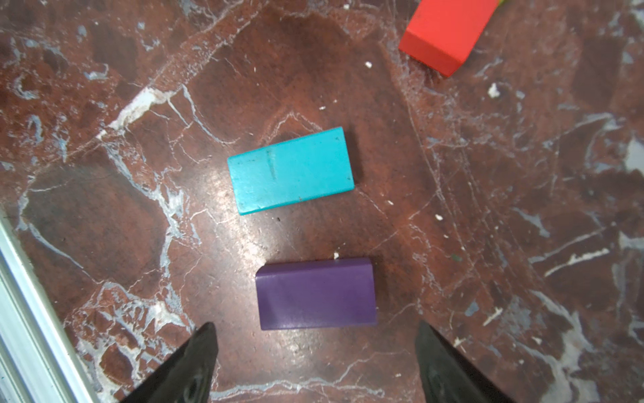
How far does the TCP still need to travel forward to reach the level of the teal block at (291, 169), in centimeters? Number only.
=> 4.5
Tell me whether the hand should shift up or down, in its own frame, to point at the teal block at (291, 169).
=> up
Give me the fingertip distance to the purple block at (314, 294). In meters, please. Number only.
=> 0.021
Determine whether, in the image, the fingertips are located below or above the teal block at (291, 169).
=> below
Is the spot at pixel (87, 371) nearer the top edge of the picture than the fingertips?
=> no
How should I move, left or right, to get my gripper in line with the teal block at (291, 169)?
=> left
